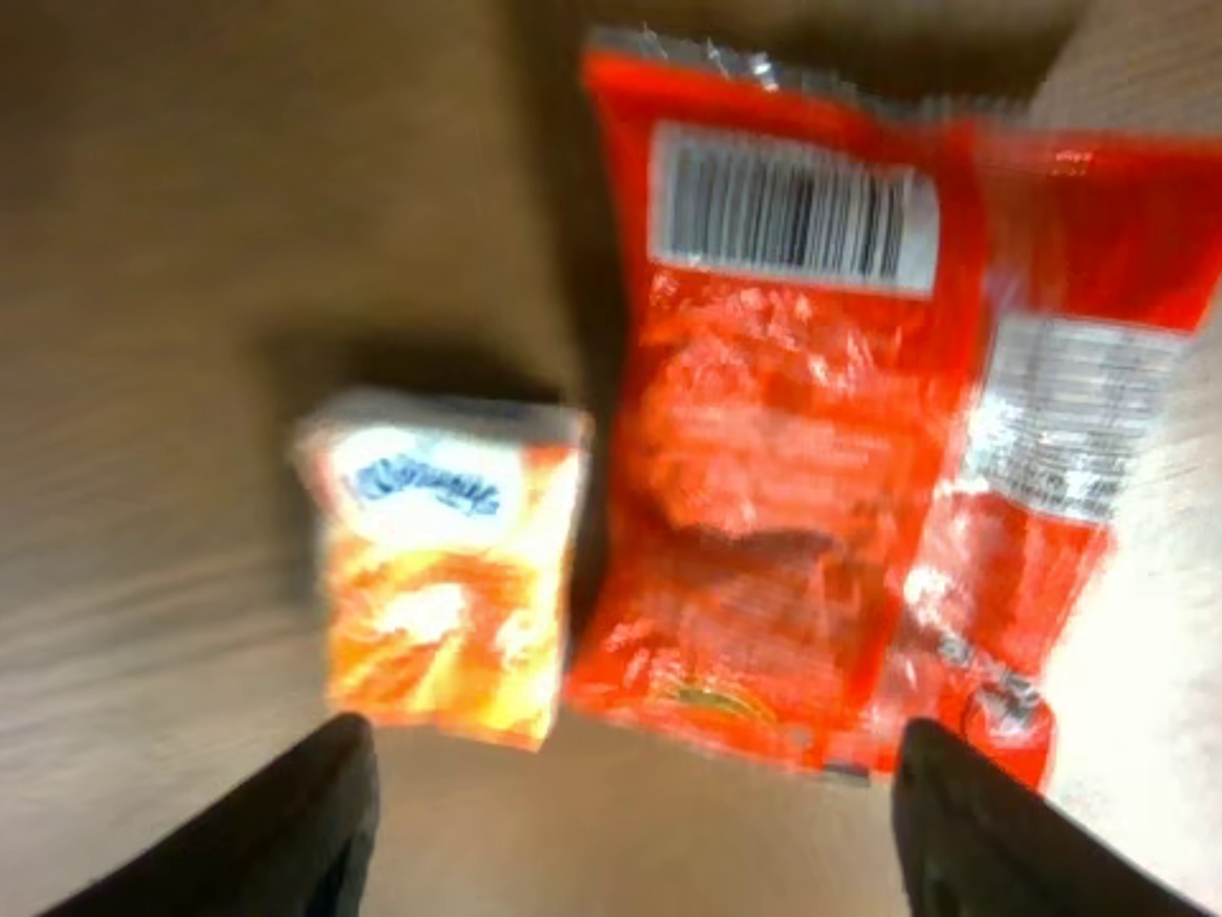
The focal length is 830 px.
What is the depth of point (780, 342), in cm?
13.6
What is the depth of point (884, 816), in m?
0.244
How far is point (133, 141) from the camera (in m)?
0.149
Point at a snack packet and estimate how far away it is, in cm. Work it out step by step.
Pixel: (444, 475)
Endpoints: (321, 551), (567, 580)
Apparent span = sqrt((567 - 321)**2 + (580 - 551)**2) = 248 px
Actual span ~ 4.9 cm
Distance = focal length * actual span / apparent span = 830 * 4.9 / 248 = 16.4 cm
